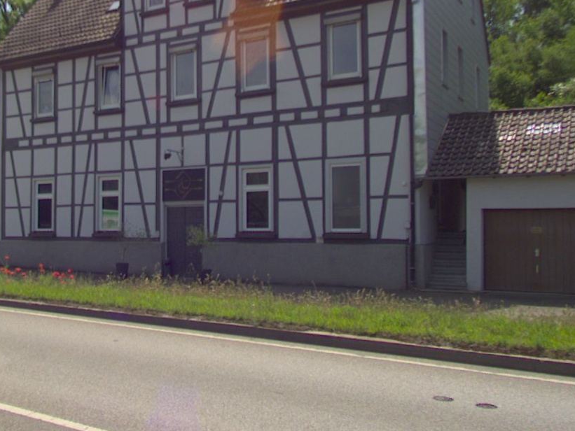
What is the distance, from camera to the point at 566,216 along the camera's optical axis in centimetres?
1922

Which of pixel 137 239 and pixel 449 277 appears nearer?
pixel 449 277

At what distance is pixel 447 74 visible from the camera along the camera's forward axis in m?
23.2

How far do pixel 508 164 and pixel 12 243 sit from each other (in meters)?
17.5

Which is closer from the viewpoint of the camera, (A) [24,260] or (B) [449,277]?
(B) [449,277]

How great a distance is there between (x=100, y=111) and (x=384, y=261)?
36.8ft

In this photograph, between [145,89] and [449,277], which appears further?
[145,89]

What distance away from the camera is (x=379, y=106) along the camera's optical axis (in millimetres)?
20595

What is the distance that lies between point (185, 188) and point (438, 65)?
8.41m

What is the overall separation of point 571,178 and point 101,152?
568 inches

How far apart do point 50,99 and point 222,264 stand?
32.4ft

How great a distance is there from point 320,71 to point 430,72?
118 inches

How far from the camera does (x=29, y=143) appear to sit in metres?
25.8

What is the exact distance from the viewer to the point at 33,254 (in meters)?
25.3

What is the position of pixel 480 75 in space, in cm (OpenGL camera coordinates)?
(708, 519, -2876)

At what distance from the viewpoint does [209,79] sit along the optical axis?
892 inches

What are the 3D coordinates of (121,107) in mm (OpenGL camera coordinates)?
(-5807, 3721, -24024)

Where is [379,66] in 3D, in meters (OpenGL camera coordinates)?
(2.47, 4.06, -20.58)

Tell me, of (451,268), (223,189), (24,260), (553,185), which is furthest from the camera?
(24,260)

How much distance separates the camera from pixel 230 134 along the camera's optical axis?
2228 cm

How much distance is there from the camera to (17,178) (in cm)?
2599

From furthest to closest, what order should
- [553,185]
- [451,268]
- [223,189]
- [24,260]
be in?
[24,260], [223,189], [451,268], [553,185]

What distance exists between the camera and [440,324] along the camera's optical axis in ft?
27.8
